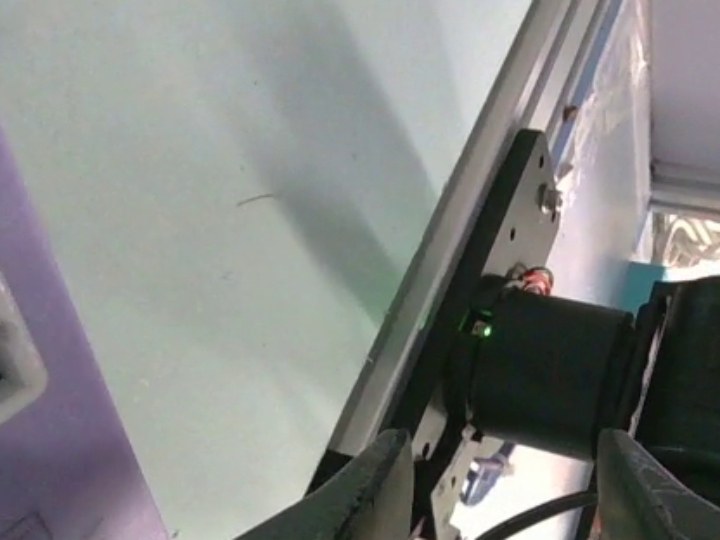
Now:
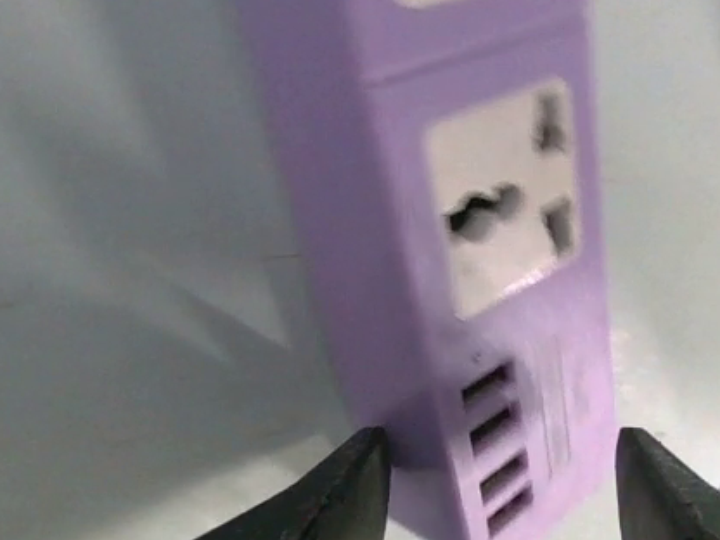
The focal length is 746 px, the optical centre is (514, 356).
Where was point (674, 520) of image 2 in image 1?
on the gripper
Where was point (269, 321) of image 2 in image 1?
out of view
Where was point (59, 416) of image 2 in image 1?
out of view
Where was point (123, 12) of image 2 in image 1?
out of view
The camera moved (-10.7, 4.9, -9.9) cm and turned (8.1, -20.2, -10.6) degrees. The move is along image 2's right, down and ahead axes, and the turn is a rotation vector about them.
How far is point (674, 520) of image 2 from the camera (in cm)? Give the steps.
In image 1: it moves with the camera, so can't triangulate
Estimated depth ≈ 9.5 cm
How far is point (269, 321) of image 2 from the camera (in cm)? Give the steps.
In image 1: out of view, so can't triangulate
Estimated depth ≈ 13.4 cm
